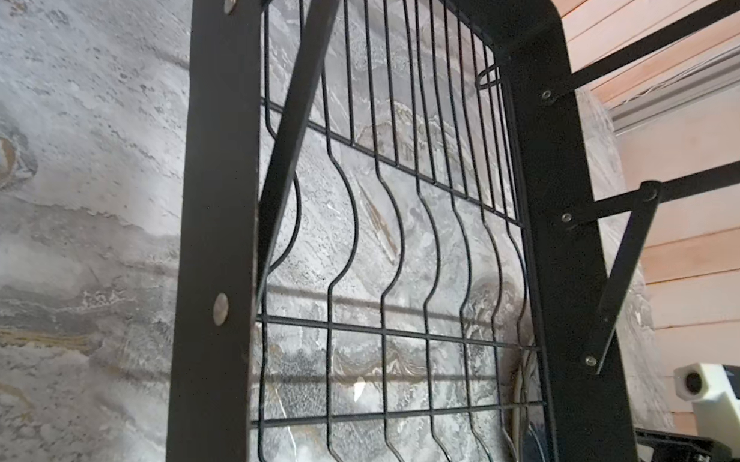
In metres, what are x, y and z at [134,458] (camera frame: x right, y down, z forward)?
(-0.082, 0.075, 0.121)

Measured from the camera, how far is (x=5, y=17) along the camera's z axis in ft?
0.431

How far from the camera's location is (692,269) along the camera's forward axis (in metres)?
0.727

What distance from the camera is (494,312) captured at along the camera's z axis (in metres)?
0.333

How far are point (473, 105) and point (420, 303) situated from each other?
0.200 meters

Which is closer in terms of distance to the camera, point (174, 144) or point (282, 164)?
point (282, 164)

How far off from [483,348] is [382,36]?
222 mm

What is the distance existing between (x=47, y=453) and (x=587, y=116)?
718 mm

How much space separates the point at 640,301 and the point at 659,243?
0.151m

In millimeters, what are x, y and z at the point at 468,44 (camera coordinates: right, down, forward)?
(83, -154, 419)

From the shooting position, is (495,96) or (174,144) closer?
(174,144)

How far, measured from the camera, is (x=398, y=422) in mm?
226

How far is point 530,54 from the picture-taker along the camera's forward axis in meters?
0.379

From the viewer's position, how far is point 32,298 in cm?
11.2

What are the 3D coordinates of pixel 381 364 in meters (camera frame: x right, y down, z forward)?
(0.005, 0.071, 0.227)

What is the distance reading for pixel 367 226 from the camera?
24.8cm

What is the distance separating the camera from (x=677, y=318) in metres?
0.722

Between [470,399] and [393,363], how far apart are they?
76 mm

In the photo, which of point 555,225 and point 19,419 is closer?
point 19,419

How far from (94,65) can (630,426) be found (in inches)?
13.50

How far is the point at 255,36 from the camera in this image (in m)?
0.115

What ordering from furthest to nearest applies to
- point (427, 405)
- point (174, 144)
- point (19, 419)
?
point (427, 405)
point (174, 144)
point (19, 419)

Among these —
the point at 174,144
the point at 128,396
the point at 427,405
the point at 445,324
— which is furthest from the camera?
the point at 445,324
